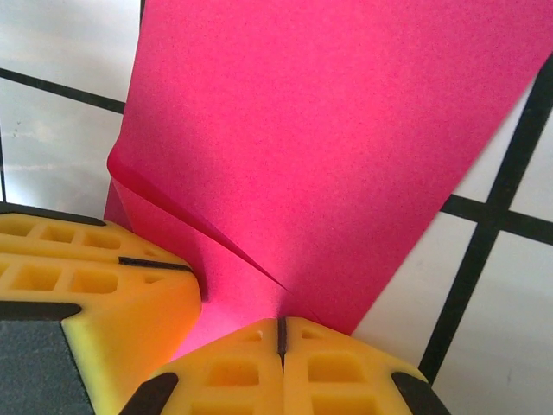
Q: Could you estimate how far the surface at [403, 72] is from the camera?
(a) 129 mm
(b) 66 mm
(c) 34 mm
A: b
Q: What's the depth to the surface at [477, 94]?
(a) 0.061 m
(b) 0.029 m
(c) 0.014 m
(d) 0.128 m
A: a
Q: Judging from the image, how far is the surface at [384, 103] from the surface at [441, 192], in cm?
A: 2.1 cm
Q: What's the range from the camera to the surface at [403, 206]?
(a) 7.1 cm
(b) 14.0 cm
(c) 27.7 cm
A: a
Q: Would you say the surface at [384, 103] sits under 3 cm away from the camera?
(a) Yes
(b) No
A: b
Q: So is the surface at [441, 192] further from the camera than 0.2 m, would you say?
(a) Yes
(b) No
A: b
